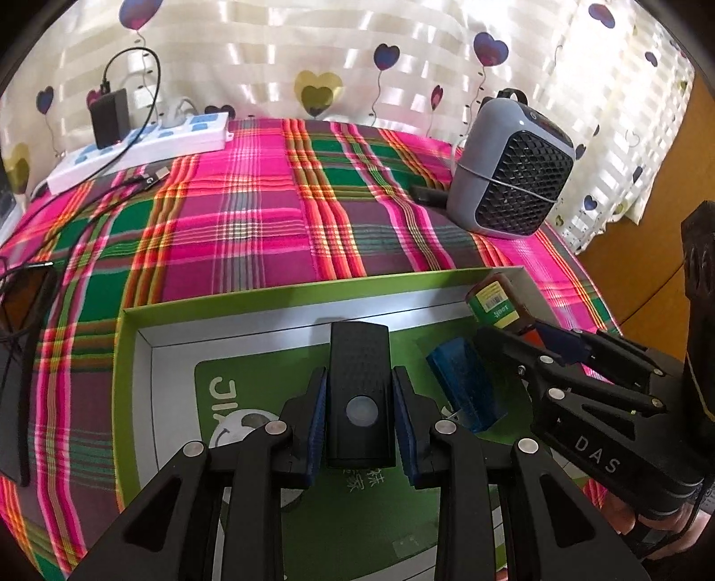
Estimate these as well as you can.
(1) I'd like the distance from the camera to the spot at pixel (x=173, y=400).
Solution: Depth: 10.2 centimeters.
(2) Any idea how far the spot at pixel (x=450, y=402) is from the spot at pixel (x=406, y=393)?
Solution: ~5.0 centimeters
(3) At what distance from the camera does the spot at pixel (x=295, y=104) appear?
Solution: I'd estimate 30.7 centimeters.
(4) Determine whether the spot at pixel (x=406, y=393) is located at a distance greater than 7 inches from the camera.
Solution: Nope.
